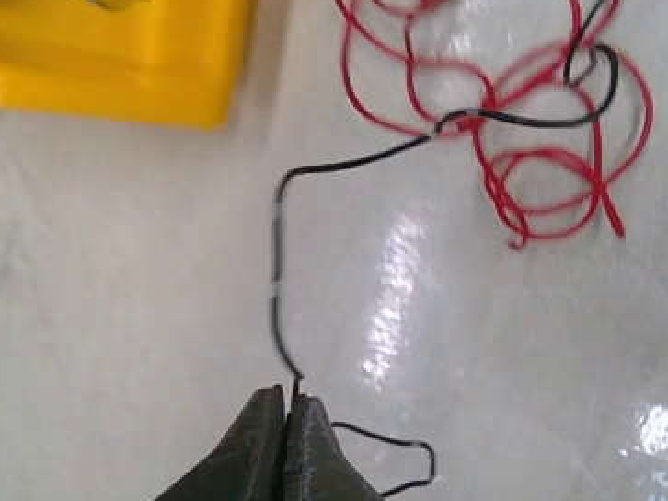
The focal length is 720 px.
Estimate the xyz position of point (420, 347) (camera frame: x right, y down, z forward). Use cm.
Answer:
(2.9, 3.2, 23.7)

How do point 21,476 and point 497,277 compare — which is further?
point 21,476

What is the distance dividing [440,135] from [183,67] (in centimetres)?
7.9

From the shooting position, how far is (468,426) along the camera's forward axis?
23.7 cm

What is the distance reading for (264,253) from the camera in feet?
0.81

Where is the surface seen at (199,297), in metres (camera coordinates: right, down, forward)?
(-0.049, 0.017, 0.259)

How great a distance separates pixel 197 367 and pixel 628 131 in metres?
0.17

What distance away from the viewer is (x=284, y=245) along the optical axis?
0.806 ft

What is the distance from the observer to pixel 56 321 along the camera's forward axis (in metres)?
0.28

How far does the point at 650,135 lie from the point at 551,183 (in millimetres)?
30

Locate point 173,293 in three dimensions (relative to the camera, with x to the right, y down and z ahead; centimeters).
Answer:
(-5.9, 1.6, 26.2)

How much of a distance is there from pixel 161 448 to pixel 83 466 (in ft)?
0.13

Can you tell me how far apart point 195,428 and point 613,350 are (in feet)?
0.50

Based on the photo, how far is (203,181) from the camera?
251mm

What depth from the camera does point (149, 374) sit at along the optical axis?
272 mm

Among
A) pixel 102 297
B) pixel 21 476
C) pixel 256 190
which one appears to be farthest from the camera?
pixel 21 476

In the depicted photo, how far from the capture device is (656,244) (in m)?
0.21

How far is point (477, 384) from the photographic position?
9.18 inches

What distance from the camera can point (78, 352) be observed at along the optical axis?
0.28m

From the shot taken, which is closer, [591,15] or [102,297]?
[591,15]

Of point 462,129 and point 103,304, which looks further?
point 103,304

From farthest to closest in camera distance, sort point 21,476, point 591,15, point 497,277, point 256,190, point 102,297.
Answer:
point 21,476, point 102,297, point 256,190, point 497,277, point 591,15

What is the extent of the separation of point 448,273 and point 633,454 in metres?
0.08
